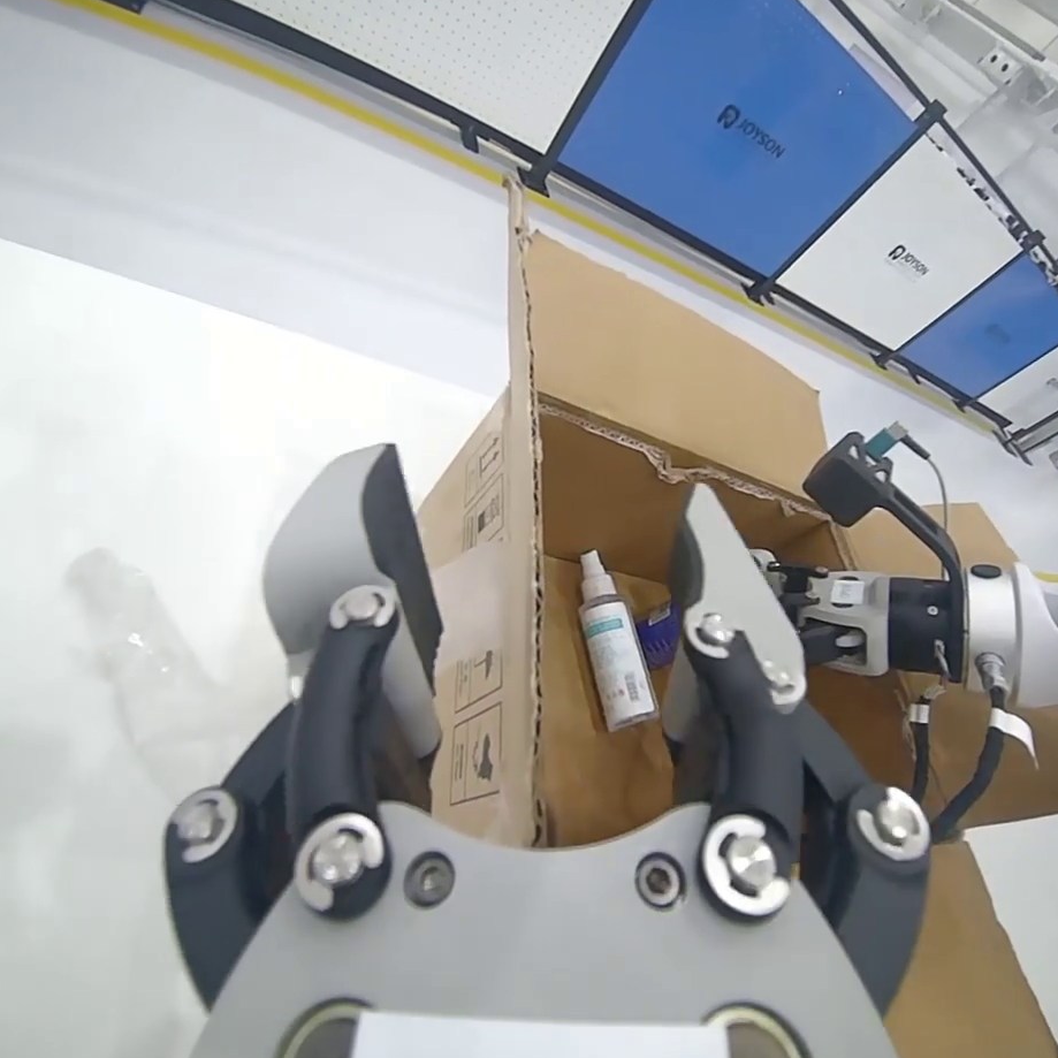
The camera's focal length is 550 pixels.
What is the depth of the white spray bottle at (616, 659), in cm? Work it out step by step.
Real span ≈ 13.6 cm
Edges: (587, 552), (634, 724)
Span in the image = sqrt((634 - 587)^2 + (724 - 552)^2) = 178 px
Distance from the camera = focal length * real span / span in the image = 550 * 13.6 / 178 = 42.0 cm
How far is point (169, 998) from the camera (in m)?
0.22
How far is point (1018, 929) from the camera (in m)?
1.54
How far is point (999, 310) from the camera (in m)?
3.64
